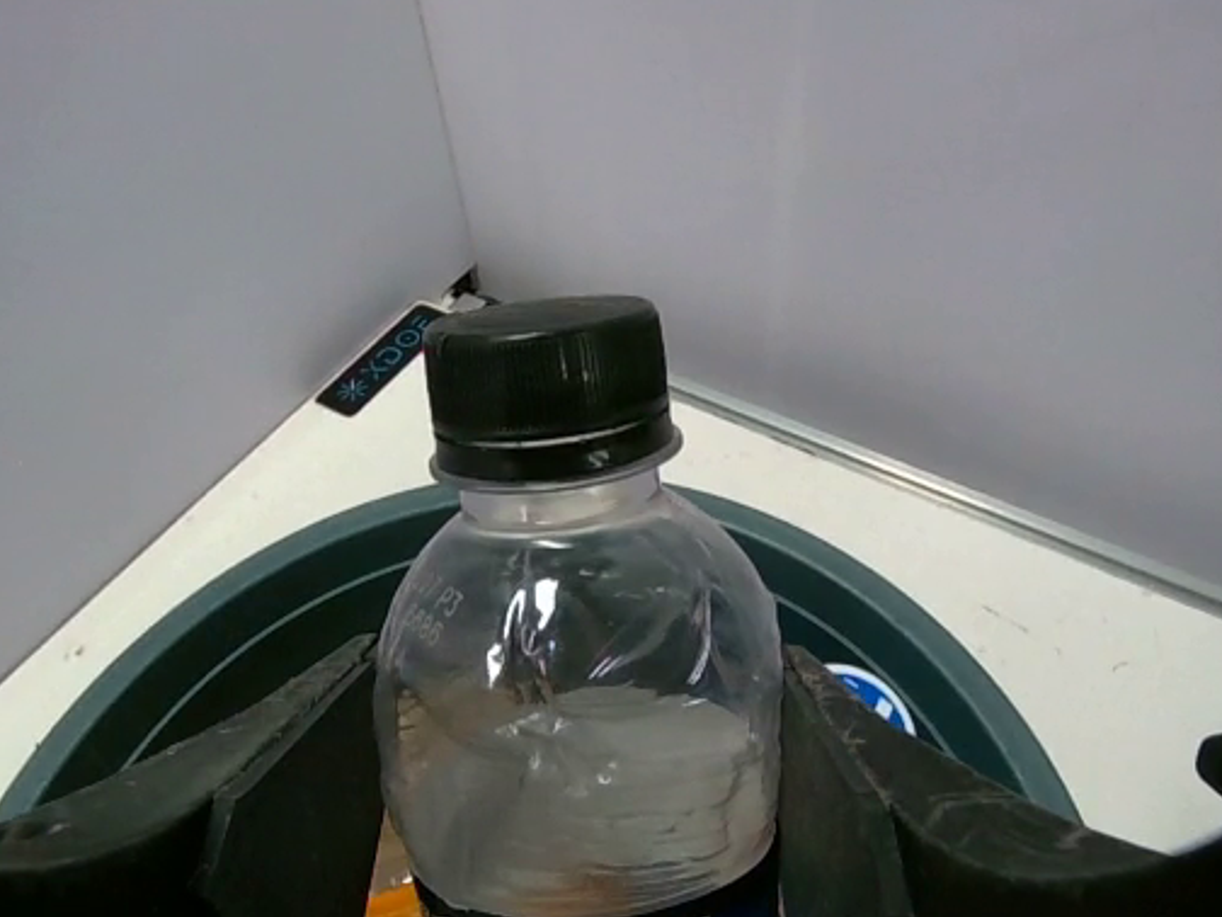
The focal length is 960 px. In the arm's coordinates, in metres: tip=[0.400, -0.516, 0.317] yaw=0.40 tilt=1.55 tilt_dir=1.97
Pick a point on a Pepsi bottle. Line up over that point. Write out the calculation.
Pepsi bottle: at (580, 668)
Spot straight below the gripper: (580, 664)
Gap right in the picture ≈ 0.003 m
Gap up in the picture ≈ -0.021 m
Picture right, in the arm's axes = (cos(yaw), sin(yaw)) = (cos(0.40), sin(0.40)) = (0.921, 0.389)
Picture up, in the arm's axes = (-sin(yaw), cos(yaw)) = (-0.389, 0.921)
Move = gap right * picture right + gap up * picture up = 0.003 * (0.921, 0.389) + (-0.021) * (-0.389, 0.921) = (0.011, -0.018) m
Goal = tip + move = (0.400, -0.516) + (0.011, -0.018) = (0.411, -0.534) m
Length of the move = sqrt(0.011^2 + (-0.018)^2) = 0.021 m
Lined up already (within 0.02 m)? 0.021 >= 0.02, so no
